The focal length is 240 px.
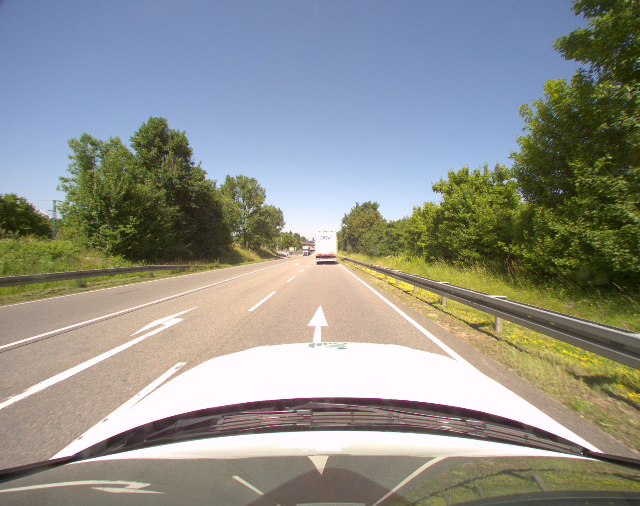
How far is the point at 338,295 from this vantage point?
8300mm

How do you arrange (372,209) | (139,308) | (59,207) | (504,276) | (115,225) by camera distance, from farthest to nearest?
(372,209), (59,207), (115,225), (504,276), (139,308)

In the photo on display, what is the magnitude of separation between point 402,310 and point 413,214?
1533cm

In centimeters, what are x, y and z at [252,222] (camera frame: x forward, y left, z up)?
(4528, 1369, 542)

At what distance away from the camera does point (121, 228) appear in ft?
53.0

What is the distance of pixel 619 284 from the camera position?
17.6 feet

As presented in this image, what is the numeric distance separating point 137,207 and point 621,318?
24.1 meters

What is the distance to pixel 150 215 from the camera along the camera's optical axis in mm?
19055

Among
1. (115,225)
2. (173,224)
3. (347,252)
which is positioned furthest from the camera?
(347,252)

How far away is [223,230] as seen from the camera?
32.5m

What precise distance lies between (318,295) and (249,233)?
43336mm

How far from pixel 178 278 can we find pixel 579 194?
17.5m

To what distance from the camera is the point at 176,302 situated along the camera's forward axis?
743 centimetres

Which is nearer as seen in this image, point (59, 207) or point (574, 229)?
point (574, 229)

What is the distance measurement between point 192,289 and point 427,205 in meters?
17.2

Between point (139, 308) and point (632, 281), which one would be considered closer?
point (632, 281)

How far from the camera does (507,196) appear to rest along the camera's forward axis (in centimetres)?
1081

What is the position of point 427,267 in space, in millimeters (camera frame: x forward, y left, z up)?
(14069, -6038, -924)

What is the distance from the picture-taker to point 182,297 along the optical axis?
833 centimetres

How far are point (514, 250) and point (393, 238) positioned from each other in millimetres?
20060

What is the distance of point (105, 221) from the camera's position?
1611 centimetres

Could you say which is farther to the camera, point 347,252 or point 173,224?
point 347,252

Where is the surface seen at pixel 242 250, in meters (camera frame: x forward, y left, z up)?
(45.71, 15.60, 0.15)
